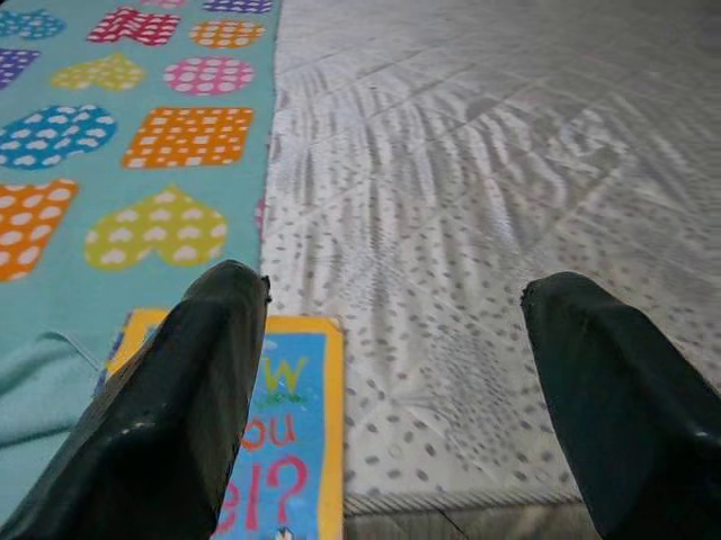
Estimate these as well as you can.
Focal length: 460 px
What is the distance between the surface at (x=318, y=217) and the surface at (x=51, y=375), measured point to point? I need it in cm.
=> 26.2
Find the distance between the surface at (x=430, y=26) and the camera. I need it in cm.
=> 89.4
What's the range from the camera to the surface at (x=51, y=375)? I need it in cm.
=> 31.9
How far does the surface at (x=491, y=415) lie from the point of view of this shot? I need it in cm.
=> 32.9
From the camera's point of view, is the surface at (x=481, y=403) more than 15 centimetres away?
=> Yes
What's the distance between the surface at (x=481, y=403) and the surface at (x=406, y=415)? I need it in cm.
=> 5.7
